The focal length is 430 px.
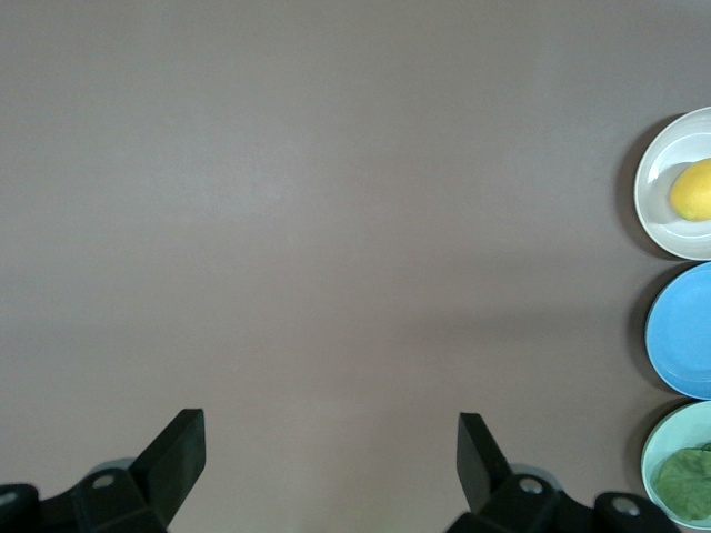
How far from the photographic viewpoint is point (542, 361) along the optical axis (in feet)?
1.993

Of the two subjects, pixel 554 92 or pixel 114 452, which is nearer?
pixel 554 92

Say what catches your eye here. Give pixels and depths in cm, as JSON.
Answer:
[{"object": "lettuce", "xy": [683, 483], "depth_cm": 60.7}, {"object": "lemon", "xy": [694, 189], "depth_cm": 52.2}]

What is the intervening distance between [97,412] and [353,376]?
0.378 metres

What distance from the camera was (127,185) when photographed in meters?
0.582

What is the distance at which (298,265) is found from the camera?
1.945ft

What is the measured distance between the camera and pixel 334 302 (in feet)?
1.965

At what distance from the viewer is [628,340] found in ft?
1.977

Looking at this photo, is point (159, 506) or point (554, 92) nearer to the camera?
point (159, 506)

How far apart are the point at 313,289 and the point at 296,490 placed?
11.96 inches

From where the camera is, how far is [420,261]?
59.1cm

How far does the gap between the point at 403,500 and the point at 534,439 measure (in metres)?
0.213

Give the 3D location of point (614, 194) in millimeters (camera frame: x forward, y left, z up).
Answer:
(580, -347, 104)

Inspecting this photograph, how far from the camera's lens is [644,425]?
0.618 meters

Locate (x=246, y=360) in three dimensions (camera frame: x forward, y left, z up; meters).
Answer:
(0.610, 0.160, -0.126)

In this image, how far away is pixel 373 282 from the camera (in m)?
0.595

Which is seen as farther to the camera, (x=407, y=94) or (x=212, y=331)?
(x=212, y=331)

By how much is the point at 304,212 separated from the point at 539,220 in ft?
1.046
